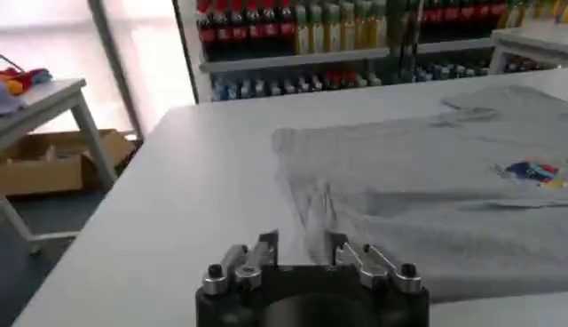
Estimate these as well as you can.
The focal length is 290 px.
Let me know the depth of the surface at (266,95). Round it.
About 147 cm
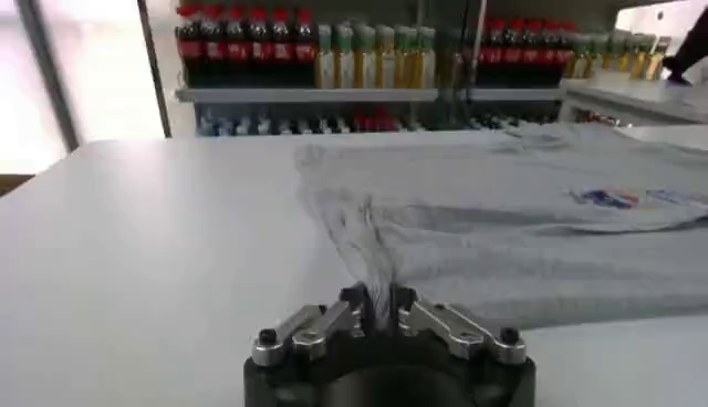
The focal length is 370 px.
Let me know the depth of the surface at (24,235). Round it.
About 28 cm
